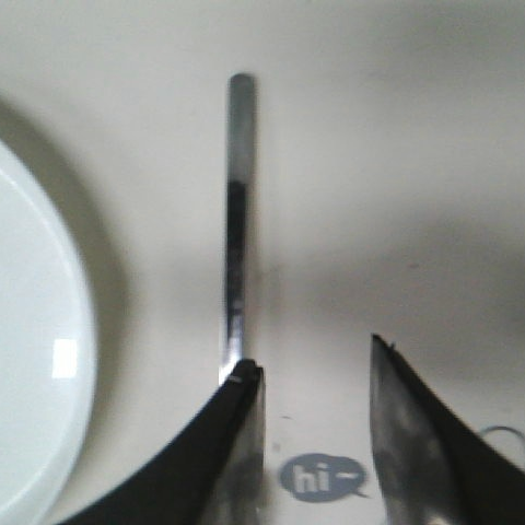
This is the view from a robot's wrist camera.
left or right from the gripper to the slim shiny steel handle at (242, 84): left
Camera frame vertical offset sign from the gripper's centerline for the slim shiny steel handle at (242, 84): up
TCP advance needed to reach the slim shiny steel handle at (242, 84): 0.092 metres
